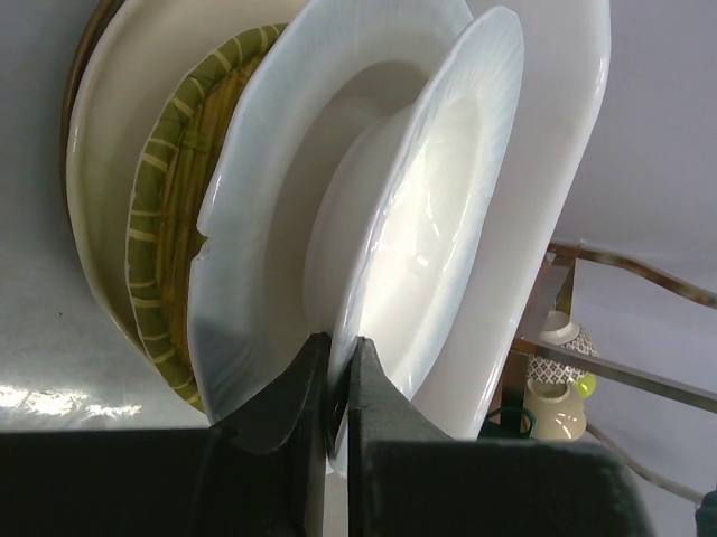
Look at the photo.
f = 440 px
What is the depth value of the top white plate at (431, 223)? 8.9 inches
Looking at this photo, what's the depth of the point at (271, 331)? 5.6 inches
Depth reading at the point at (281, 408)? 3.3 inches
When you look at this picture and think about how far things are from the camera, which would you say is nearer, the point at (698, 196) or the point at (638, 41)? The point at (638, 41)
